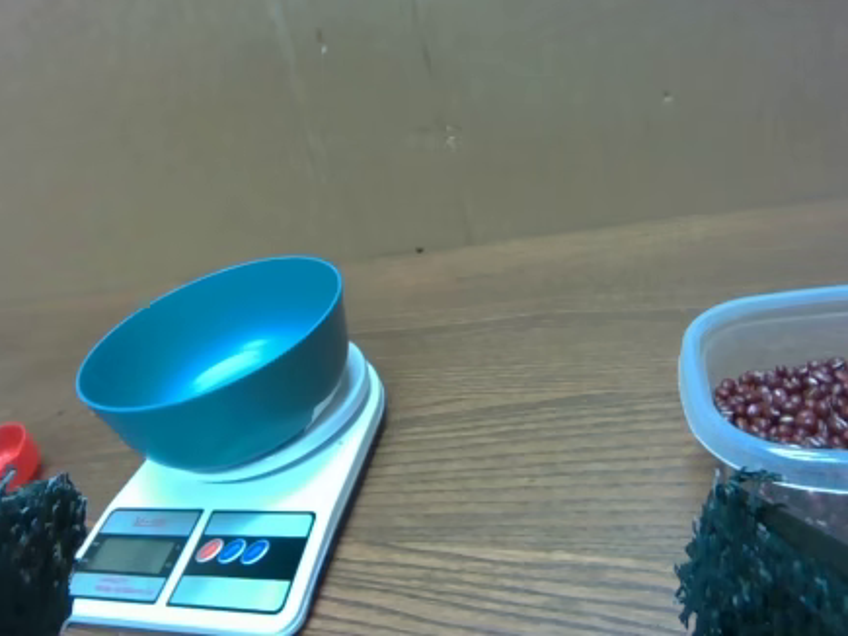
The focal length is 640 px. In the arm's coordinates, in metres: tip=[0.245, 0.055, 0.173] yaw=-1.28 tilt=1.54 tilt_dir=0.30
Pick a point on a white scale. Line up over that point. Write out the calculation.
White scale: pixel (201, 556)
Going straight down, the gripper lands: below the picture
Error right in the picture ~ -0.151 m
Error up in the picture ~ 0.164 m
Picture right, in the arm's axes = (cos(yaw), sin(yaw)) = (cos(-1.28), sin(-1.28)) = (0.287, -0.958)
Picture up, in the arm's axes = (-sin(yaw), cos(yaw)) = (0.958, 0.287)
Move = error right * picture right + error up * picture up = -0.151 * (0.287, -0.958) + 0.164 * (0.958, 0.287) = (0.114, 0.192) m
New position = tip + move = (0.245, 0.055) + (0.114, 0.192) = (0.359, 0.247) m
Length of the move = sqrt(0.114**2 + 0.192**2) = 0.223 m
Lined up before moving (within 0.02 m)? 0.223 >= 0.02, so no
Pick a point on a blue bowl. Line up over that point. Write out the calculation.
Blue bowl: pixel (162, 383)
Going straight down, the gripper lands: below the picture
Error right in the picture ~ -0.202 m
Error up in the picture ~ 0.288 m
Picture right, in the arm's axes = (cos(yaw), sin(yaw)) = (cos(-1.28), sin(-1.28)) = (0.287, -0.958)
Picture up, in the arm's axes = (-sin(yaw), cos(yaw)) = (0.958, 0.287)
Move = error right * picture right + error up * picture up = -0.202 * (0.287, -0.958) + 0.288 * (0.958, 0.287) = (0.218, 0.276) m
New position = tip + move = (0.245, 0.055) + (0.218, 0.276) = (0.463, 0.331) m
Length of the move = sqrt(0.218**2 + 0.276**2) = 0.352 m
Lined up before moving (within 0.02 m)? 0.352 >= 0.02, so no
